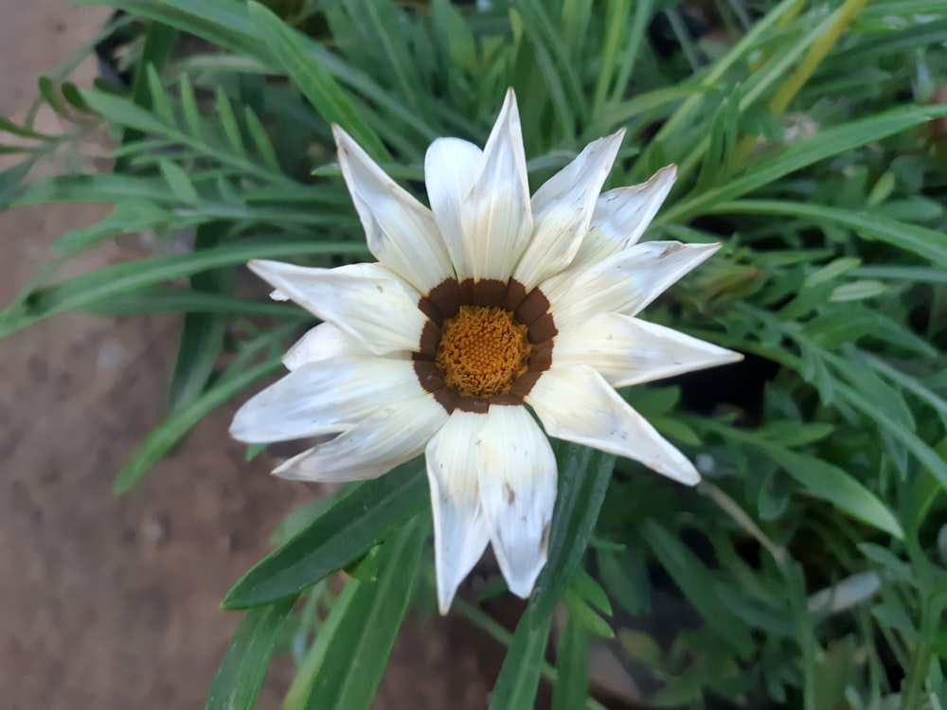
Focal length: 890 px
[request] Sanity check: how long is the white petal @ (456, 504) really? Roughly is fine.
[reply] about 3 centimeters
[request] How broad is the brown ring around center @ (484, 299)? Roughly is fine.
[reply] about 2 centimeters
[request] Exceeds 3 centimeters in width: the orange pollen disc @ (482, 351)? Write 1 for yes and 0 for no.
[reply] 0
[request] Tell me the distance from the viewpoint to the brown ring around center @ (484, 299). Roughly is fine.
[reply] about 16 centimeters
[request] The orange pollen disc @ (482, 351) and the white petal @ (456, 504): distance? Roughly is fine.
[reply] about 3 centimeters
[request] Nearer to camera: the white petal @ (456, 504), or the orange pollen disc @ (482, 351)?
[reply] the white petal
